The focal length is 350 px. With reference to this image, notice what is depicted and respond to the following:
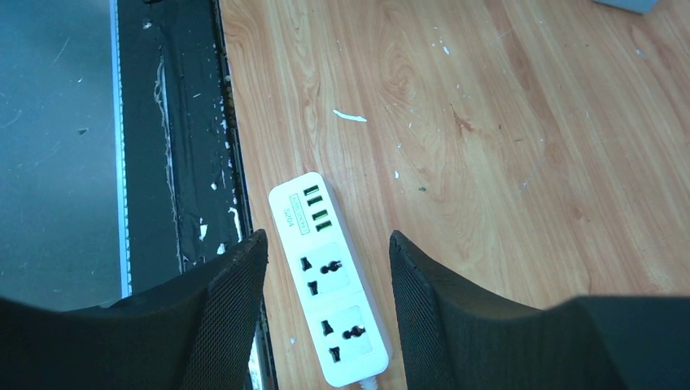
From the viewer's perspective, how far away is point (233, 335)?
101mm

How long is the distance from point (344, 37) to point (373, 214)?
180mm

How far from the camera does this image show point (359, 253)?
293 millimetres

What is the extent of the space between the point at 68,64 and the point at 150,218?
0.786 ft

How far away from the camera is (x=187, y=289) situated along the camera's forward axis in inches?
3.32

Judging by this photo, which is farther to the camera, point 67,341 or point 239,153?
point 239,153

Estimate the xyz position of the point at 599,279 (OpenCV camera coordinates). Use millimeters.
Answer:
(186, 62, 251)

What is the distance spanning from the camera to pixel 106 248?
346 mm

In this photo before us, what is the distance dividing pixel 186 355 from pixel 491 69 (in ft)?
1.04

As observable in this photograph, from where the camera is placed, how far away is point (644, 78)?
0.904 feet

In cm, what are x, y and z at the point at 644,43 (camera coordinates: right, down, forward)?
(24.5, -12.1, 28.2)

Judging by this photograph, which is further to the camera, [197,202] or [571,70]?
[197,202]

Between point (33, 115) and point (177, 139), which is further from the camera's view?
point (33, 115)

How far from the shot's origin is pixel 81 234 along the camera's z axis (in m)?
0.36

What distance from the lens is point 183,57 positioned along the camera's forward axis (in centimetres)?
38.1

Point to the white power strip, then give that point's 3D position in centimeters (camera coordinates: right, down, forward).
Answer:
[329, 284], at (-0.9, 6.9, 26.2)

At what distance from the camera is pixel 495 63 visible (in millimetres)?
305

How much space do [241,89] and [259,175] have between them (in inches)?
3.78
